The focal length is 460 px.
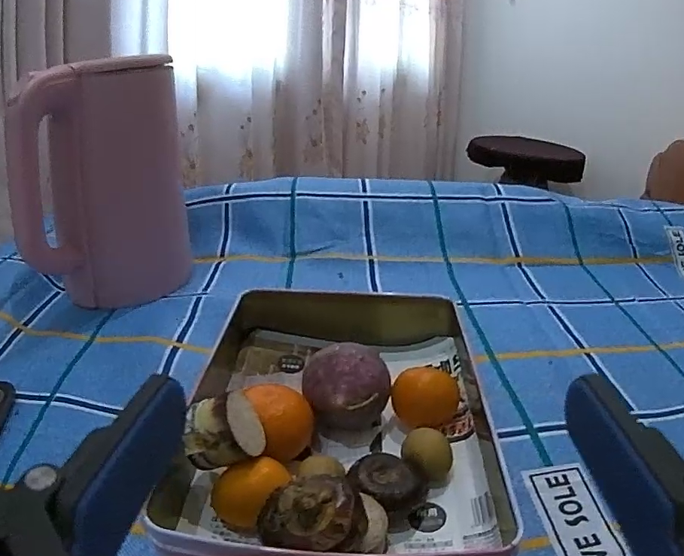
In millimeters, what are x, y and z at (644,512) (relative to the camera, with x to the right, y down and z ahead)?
(55, 45, 64)

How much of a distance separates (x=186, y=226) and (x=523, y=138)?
2.324 meters

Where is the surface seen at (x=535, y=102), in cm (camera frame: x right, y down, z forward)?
(109.1, -98.8, 230.6)

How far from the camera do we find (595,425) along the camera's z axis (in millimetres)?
88

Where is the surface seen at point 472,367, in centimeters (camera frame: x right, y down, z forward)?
(7.2, 5.0, 24.5)

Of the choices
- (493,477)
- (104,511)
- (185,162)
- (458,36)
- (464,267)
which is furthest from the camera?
(458,36)

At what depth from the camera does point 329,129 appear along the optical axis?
1.552 m

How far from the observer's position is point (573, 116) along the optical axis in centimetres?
221.7

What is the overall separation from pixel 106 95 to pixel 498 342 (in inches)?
14.29

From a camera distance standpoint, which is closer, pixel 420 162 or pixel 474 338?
pixel 474 338

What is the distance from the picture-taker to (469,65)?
2394mm

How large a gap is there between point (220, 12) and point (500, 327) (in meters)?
1.151

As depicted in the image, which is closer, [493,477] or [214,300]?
[493,477]

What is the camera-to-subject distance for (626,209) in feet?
1.562

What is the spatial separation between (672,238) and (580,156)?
1.744 m

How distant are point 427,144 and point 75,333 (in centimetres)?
215.9

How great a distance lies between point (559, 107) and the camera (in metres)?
2.245

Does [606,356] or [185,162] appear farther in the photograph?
[185,162]

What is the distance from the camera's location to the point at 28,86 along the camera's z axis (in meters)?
0.251

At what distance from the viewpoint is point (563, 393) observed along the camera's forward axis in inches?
10.99

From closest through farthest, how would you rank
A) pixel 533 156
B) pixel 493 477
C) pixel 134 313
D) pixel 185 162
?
pixel 493 477 < pixel 134 313 < pixel 185 162 < pixel 533 156

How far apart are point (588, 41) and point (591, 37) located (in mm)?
33

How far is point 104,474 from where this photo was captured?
7.2 cm
